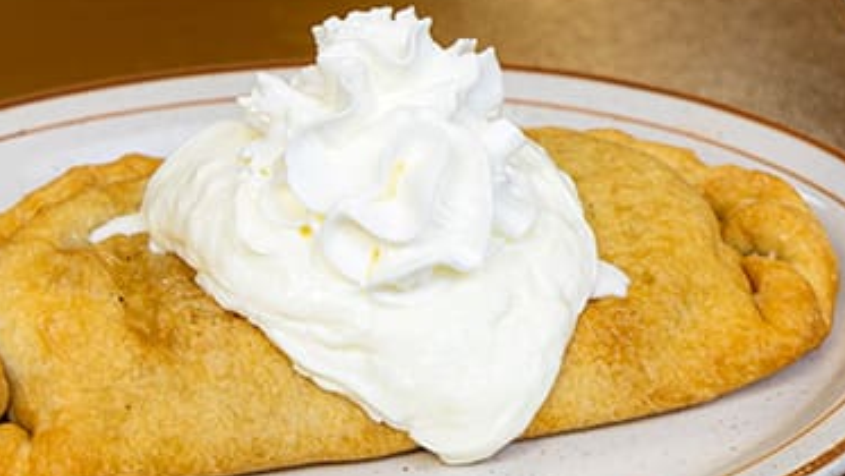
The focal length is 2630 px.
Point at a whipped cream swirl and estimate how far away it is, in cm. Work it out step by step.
Pixel: (388, 232)
Opposite edges: (248, 96), (551, 381)
Size in the image = sqrt((551 - 248)^2 + (381 - 96)^2) = 416 px
True size: about 7.6 cm
Depth = focal length * true size / size in the image = 2630 * 7.6 / 416 = 48.0 cm
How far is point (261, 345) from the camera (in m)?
0.476
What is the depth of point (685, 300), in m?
0.498
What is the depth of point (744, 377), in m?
0.493
